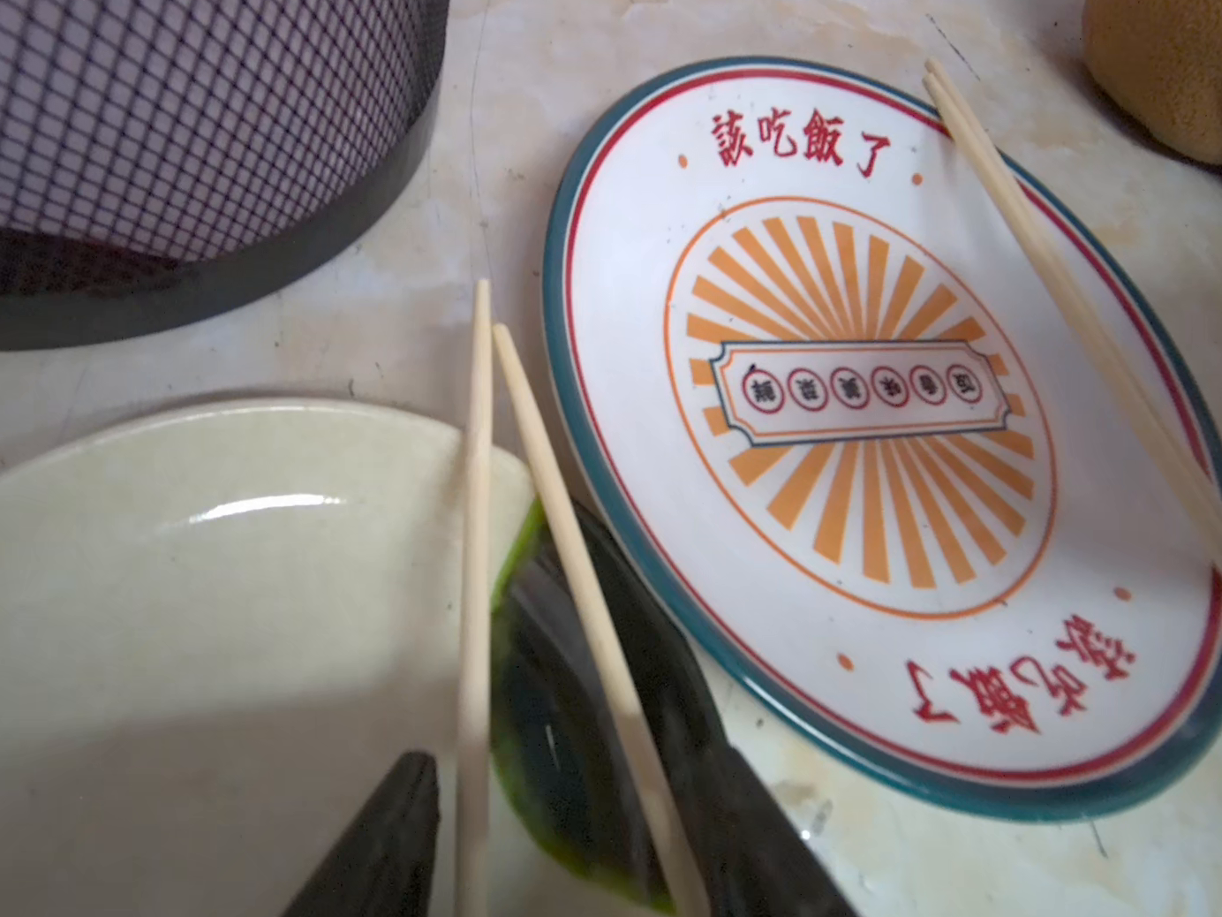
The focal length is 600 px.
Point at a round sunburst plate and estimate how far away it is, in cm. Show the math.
Position in the image: (624, 306)
Opposite edges: (711, 62), (1077, 818)
Apparent size = sqrt((1077 - 711)**2 + (818 - 62)**2) = 840 px
Physical size ~ 19.5 cm
Distance from the camera = focal length * physical size / apparent size = 600 * 19.5 / 840 = 13.9 cm
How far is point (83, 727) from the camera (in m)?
0.096
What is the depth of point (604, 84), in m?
0.202
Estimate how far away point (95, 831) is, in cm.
9.2
